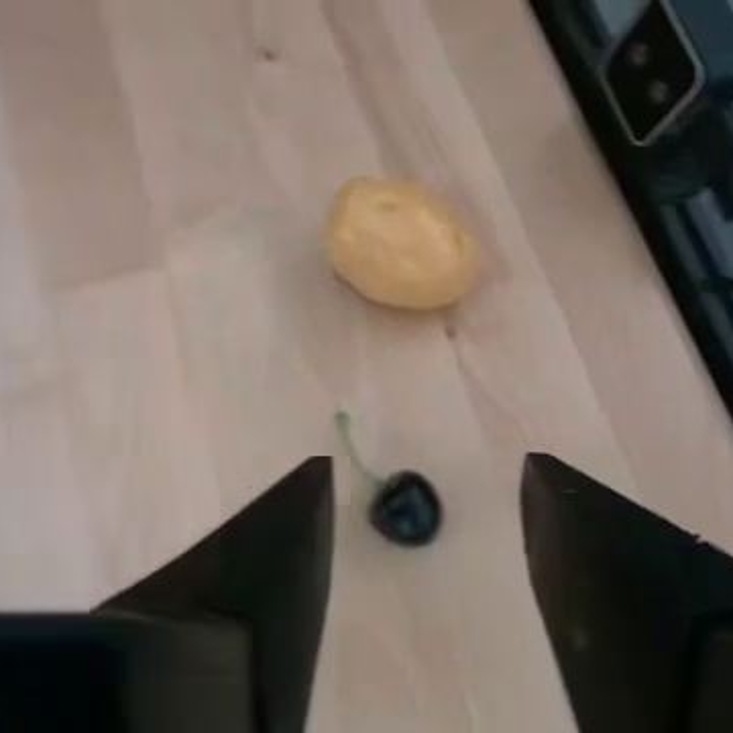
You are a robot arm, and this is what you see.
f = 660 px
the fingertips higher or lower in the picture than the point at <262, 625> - higher
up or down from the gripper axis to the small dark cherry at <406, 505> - down
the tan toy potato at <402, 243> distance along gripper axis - 13 cm
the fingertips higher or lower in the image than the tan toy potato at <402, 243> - lower
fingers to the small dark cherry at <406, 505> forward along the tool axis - 9 cm
